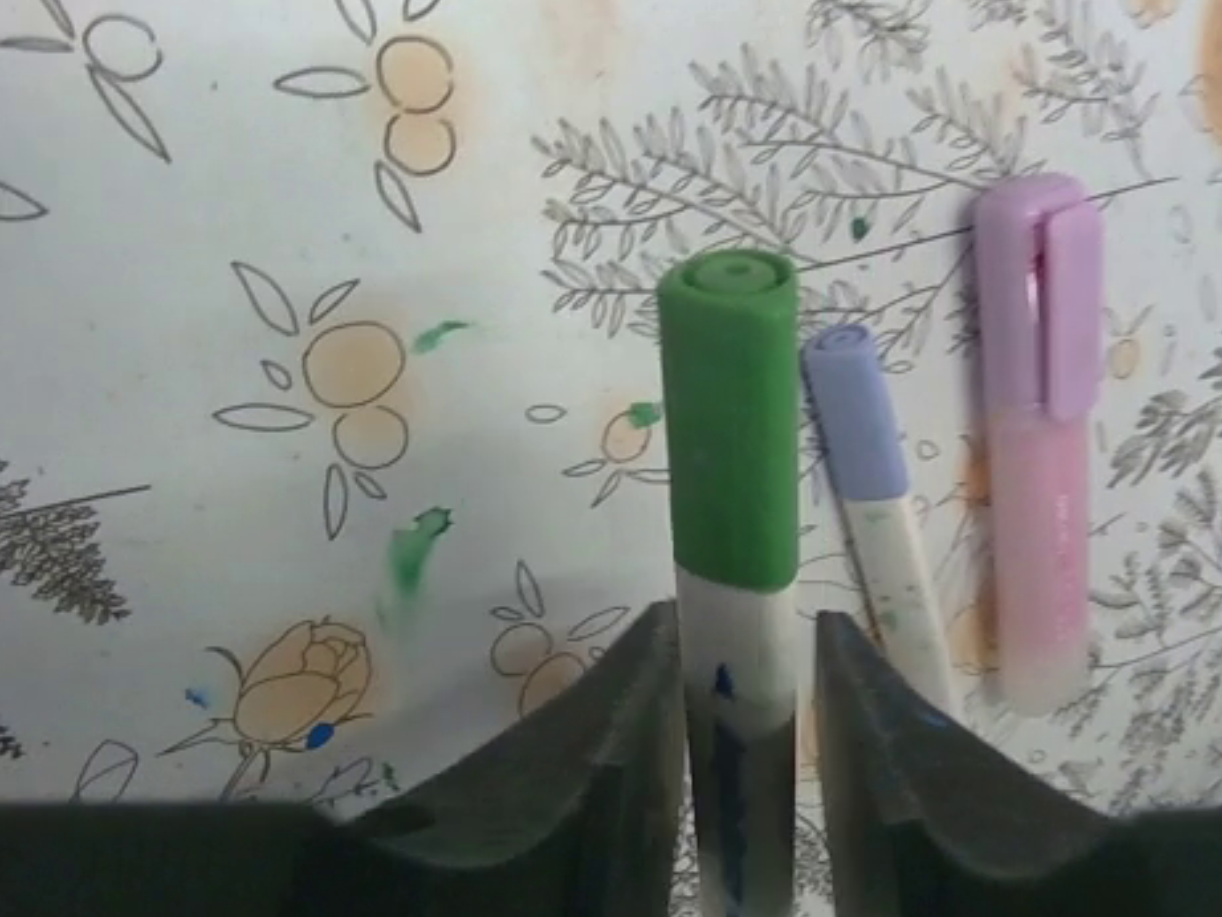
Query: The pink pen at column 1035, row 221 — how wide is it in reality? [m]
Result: Just about 0.02 metres.
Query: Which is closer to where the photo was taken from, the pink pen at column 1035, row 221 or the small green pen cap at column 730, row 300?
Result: The small green pen cap is closer.
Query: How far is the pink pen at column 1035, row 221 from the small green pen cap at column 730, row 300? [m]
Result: Around 0.13 metres.
